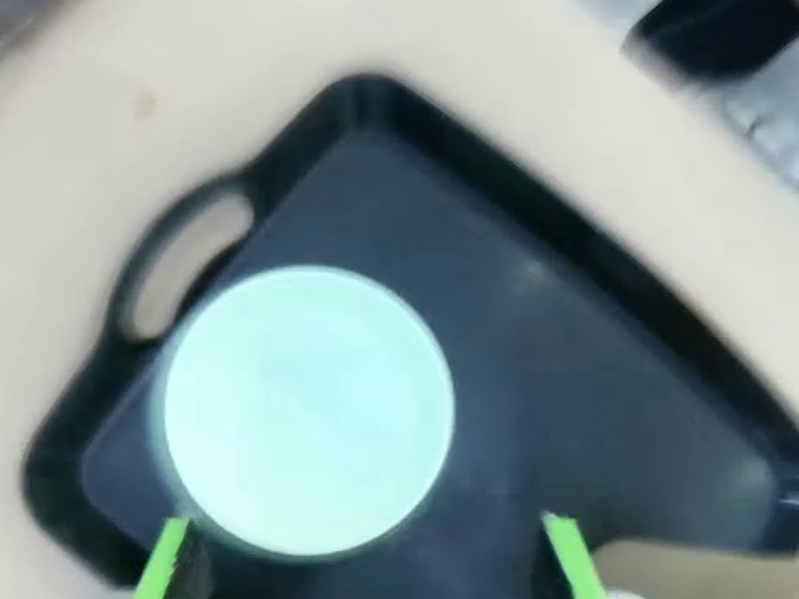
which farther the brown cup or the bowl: the bowl
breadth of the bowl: 11.6 cm
